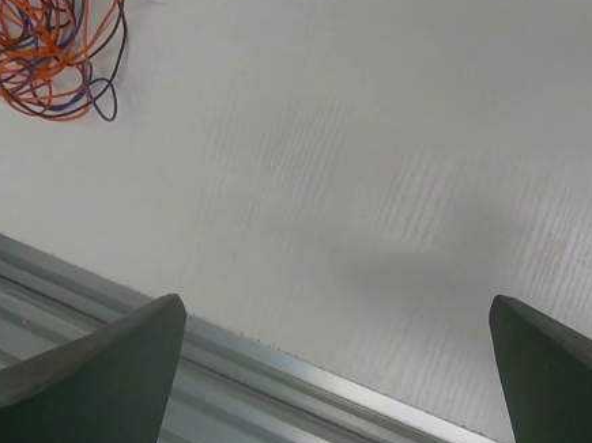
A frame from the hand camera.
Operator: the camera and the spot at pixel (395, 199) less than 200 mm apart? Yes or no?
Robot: No
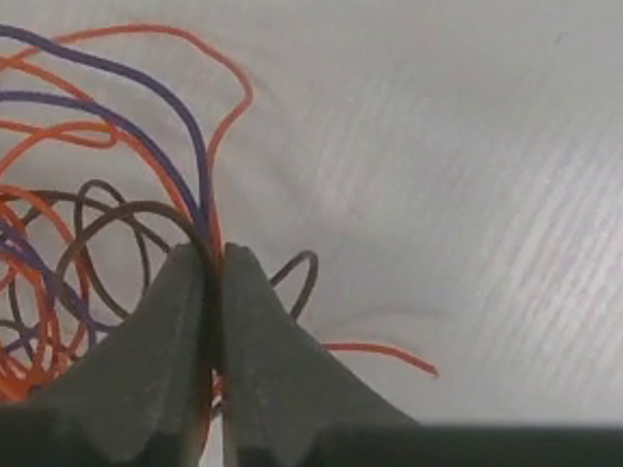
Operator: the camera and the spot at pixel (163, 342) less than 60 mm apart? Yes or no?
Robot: No
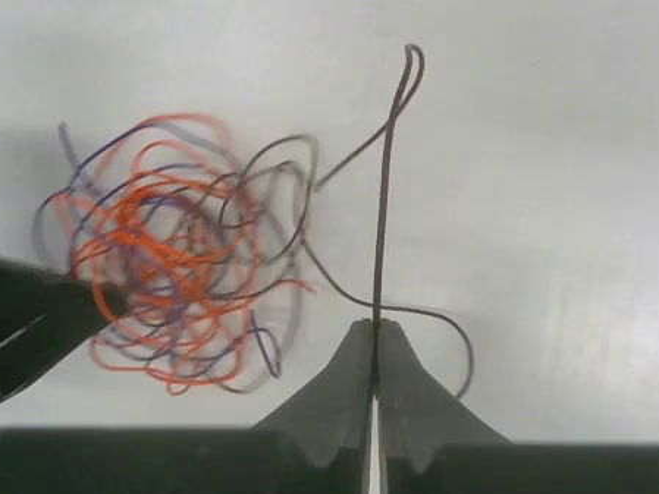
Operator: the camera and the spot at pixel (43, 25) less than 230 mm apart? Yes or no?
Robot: No
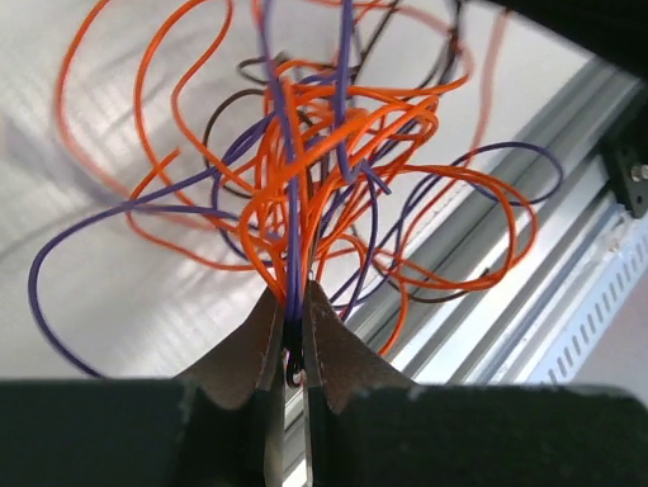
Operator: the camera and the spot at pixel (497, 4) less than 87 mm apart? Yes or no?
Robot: No
